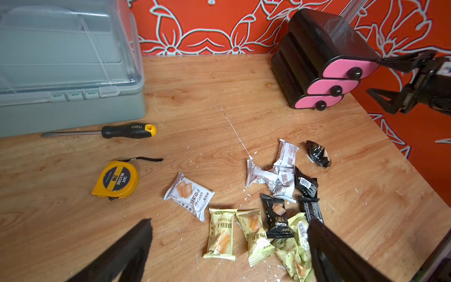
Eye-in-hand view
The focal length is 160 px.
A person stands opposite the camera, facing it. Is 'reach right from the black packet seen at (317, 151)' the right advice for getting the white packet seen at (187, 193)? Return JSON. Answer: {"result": "yes"}
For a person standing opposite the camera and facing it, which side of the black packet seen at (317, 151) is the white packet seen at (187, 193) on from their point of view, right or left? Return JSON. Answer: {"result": "right"}
